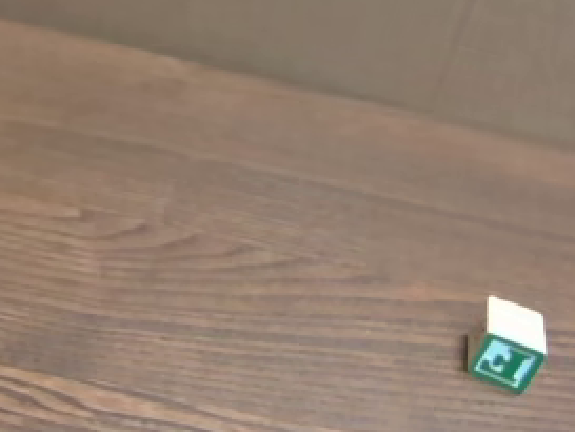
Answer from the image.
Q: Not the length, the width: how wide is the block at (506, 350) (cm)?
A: roughly 3 cm
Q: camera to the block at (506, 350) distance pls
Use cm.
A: roughly 34 cm
